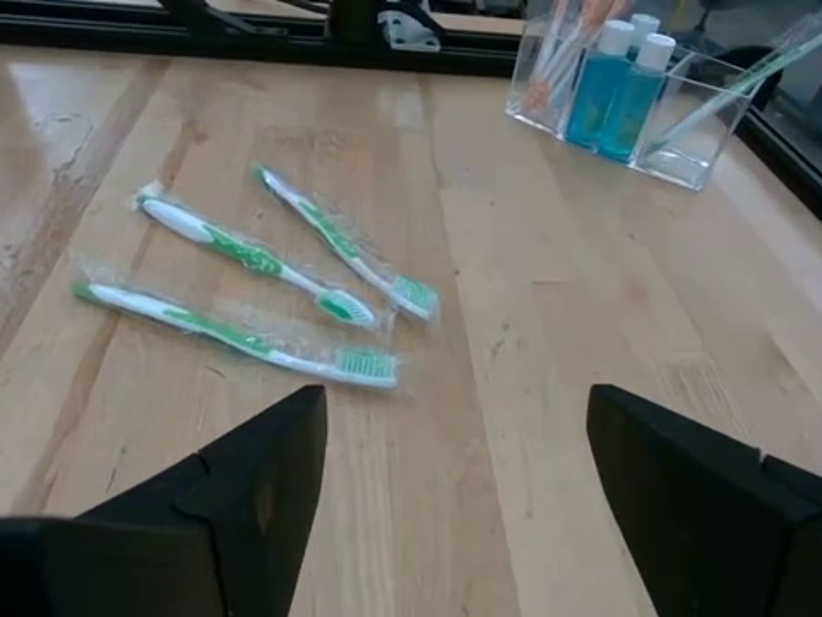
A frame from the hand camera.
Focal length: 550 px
Counting only the direction the gripper points, the toothbrush at (360, 367) is ahead of the jaw tips by 6.0 inches.
The left/right gap between the gripper fingers and the toothbrush at (360, 367) measures 1.3 inches left.
